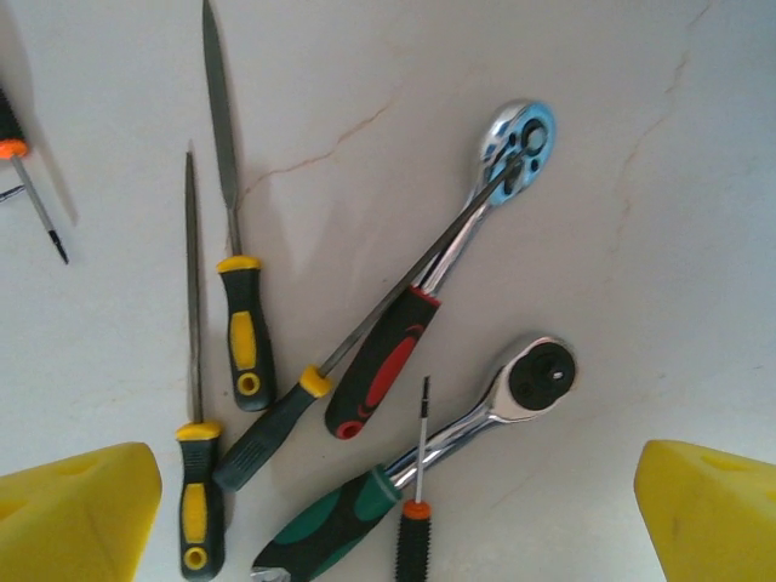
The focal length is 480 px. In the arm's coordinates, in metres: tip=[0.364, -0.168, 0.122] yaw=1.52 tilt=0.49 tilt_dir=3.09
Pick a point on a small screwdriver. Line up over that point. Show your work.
Small screwdriver: at (15, 148)
Where the gripper would land: (396, 386)
Gap right in the picture ≈ -0.155 m
Gap up in the picture ≈ 0.100 m
Picture right, in the arm's axes = (cos(yaw), sin(yaw)) = (cos(1.52), sin(1.52)) = (0.051, 0.999)
Picture up, in the arm's axes = (-sin(yaw), cos(yaw)) = (-0.999, 0.051)
Move = gap right * picture right + gap up * picture up = -0.155 * (0.051, 0.999) + 0.100 * (-0.999, 0.051) = (-0.108, -0.150) m
Goal = tip + move = (0.364, -0.168) + (-0.108, -0.150) = (0.256, -0.318) m
Distance to move = sqrt((-0.108)^2 + (-0.150)^2) = 0.185 m
Lined up before moving (within 0.02 m)? 0.185 >= 0.02, so no
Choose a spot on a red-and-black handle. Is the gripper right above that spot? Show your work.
Red-and-black handle: at (383, 354)
Where the gripper would land: (396, 386)
Gap right in the picture ≈ -0.005 m
Gap up in the picture ≈ 0.015 m
Picture right, in the arm's axes = (cos(yaw), sin(yaw)) = (cos(1.52), sin(1.52)) = (0.051, 0.999)
Picture up, in the arm's axes = (-sin(yaw), cos(yaw)) = (-0.999, 0.051)
Move = gap right * picture right + gap up * picture up = -0.005 * (0.051, 0.999) + 0.015 * (-0.999, 0.051) = (-0.015, -0.004) m
Goal = tip + move = (0.364, -0.168) + (-0.015, -0.004) = (0.349, -0.172) m
Distance to move = sqrt((-0.015)^2 + (-0.004)^2) = 0.016 m
Lined up (within 0.02 m)? 0.016 < 0.02, so yes
